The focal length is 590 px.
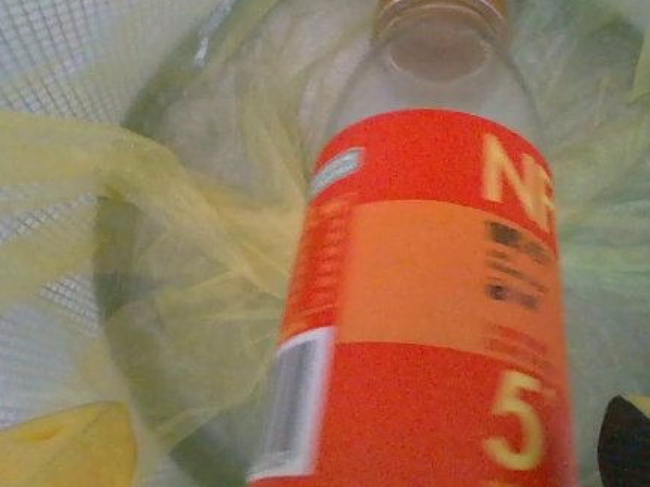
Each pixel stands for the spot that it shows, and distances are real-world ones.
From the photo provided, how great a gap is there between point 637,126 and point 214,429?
7.14 inches

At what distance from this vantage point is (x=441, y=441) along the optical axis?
0.074m

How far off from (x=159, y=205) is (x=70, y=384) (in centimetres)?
6.3

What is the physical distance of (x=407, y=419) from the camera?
0.247 feet

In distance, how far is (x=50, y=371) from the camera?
181 millimetres

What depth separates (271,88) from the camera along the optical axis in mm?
197

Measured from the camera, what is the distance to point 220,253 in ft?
0.692

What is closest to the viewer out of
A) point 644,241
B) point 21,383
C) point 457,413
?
point 457,413

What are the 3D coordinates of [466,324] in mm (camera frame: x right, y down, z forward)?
(20, 11, 81)

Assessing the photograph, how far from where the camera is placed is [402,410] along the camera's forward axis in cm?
7.6

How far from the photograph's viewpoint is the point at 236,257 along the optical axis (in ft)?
0.692

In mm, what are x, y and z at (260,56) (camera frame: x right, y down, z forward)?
(-21, -63, 194)

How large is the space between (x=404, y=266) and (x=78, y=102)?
11.9 centimetres

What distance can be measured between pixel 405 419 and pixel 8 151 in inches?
4.82

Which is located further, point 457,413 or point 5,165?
point 5,165

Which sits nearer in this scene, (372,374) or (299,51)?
(372,374)

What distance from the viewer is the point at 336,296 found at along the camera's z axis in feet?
0.293

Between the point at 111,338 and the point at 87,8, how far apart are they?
0.115 metres

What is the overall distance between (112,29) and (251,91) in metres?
0.055

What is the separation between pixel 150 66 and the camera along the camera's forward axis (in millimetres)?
183

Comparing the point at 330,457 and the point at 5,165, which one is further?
the point at 5,165

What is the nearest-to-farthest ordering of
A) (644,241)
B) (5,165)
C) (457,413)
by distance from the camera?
(457,413) < (5,165) < (644,241)

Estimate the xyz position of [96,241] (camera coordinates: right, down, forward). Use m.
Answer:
(-0.075, -0.001, 0.197)
